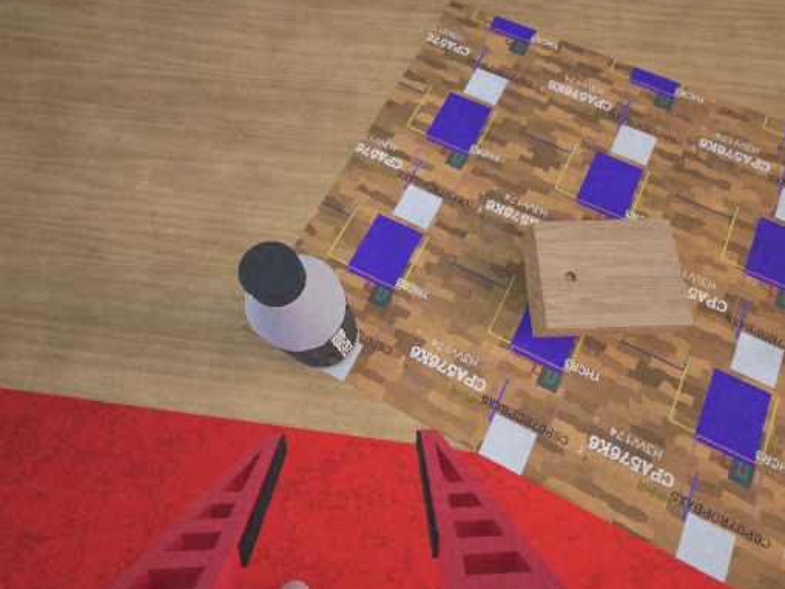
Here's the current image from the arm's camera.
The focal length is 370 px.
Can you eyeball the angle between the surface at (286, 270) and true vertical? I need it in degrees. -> 90 deg
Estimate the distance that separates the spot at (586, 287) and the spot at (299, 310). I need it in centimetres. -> 22.6 cm
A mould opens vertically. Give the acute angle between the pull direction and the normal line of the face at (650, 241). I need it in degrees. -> 0 deg
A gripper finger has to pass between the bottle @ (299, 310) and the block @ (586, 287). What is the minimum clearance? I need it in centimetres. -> 14.8 cm
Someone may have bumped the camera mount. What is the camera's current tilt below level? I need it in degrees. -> 70 deg
